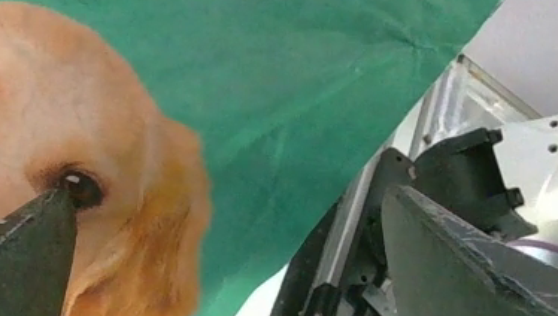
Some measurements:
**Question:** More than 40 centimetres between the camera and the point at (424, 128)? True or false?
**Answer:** true

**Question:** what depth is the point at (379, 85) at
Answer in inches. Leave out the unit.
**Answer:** 5.8

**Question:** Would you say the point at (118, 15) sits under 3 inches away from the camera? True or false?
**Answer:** false

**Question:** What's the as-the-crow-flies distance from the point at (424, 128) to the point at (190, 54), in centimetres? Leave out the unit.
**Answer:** 56.4

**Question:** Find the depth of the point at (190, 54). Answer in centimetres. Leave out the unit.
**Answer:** 14.4

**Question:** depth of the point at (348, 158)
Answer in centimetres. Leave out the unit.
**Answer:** 15.5

